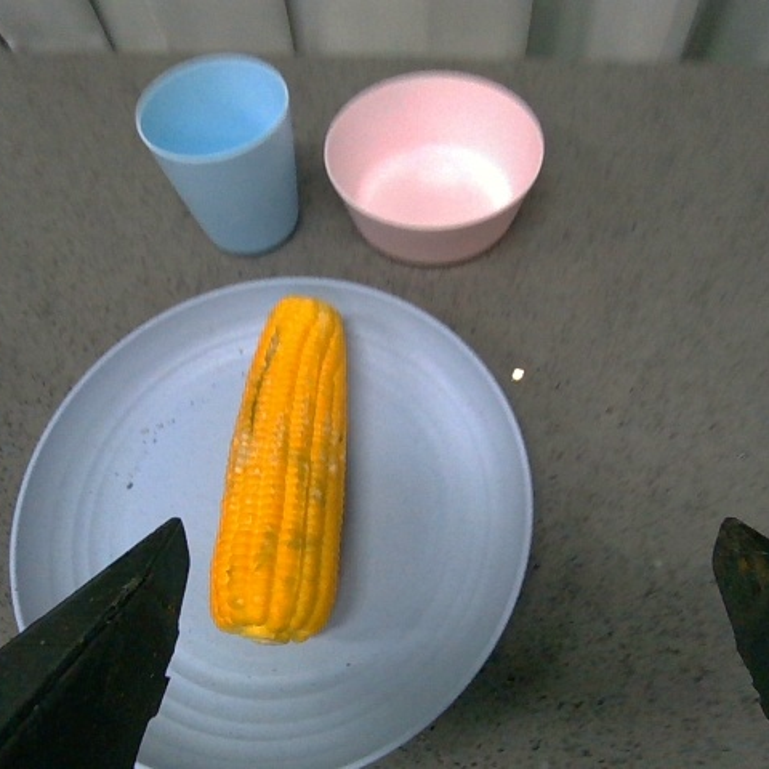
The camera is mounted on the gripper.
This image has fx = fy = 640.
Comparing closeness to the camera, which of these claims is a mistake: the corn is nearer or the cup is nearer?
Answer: the cup is nearer
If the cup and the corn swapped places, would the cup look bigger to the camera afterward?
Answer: yes
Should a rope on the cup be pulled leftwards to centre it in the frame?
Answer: no
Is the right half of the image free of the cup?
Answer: yes
